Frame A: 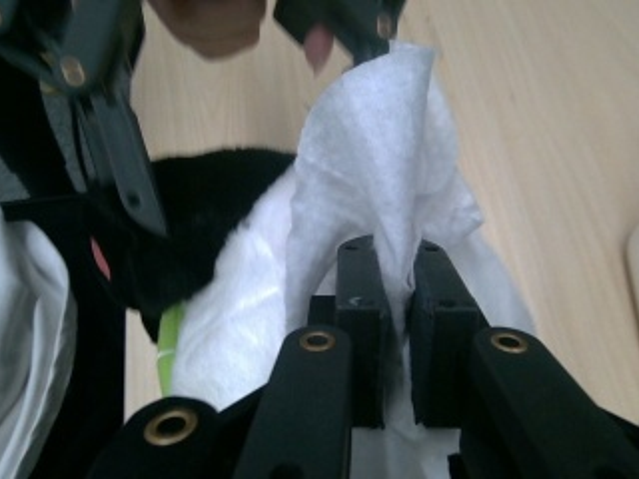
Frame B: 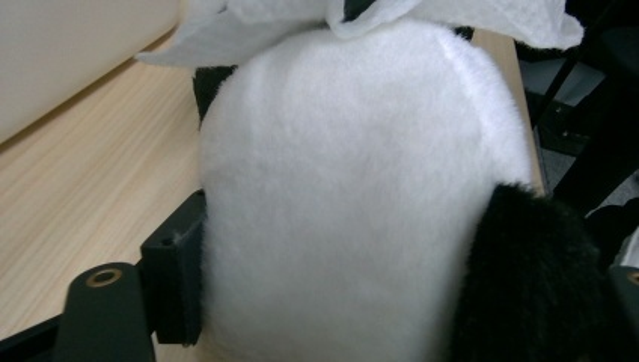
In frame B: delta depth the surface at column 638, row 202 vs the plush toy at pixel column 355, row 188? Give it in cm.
27.5

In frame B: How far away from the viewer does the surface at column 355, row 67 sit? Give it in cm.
7.4

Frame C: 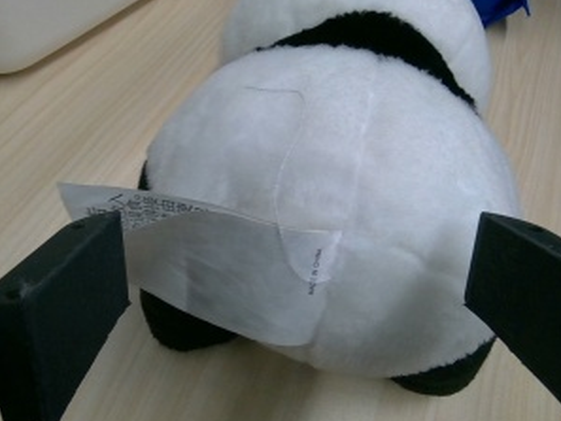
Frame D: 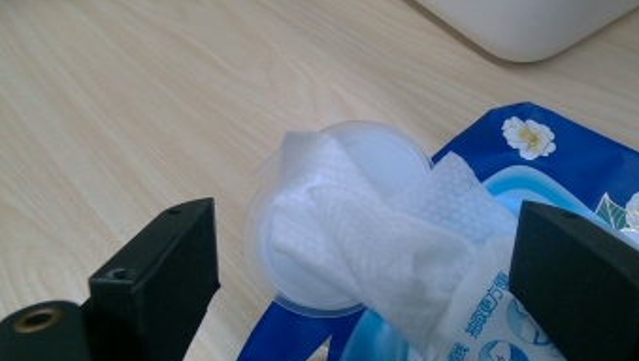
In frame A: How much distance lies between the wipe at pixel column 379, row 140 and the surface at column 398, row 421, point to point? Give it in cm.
6.5

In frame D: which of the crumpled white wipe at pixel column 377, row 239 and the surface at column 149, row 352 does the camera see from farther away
crumpled white wipe at pixel column 377, row 239

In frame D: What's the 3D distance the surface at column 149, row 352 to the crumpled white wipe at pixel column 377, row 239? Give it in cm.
8.8

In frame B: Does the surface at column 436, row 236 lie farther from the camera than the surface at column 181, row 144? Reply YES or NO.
NO

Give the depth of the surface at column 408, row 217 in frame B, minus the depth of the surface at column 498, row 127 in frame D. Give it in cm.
-10.7

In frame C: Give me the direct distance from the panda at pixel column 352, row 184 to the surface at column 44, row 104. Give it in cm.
23.0

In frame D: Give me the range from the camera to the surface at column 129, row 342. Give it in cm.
6.5

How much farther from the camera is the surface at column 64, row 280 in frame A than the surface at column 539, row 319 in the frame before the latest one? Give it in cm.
31.5

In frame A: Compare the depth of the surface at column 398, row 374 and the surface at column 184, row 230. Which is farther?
surface at column 184, row 230

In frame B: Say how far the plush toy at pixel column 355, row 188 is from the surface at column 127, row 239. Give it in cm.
17.6

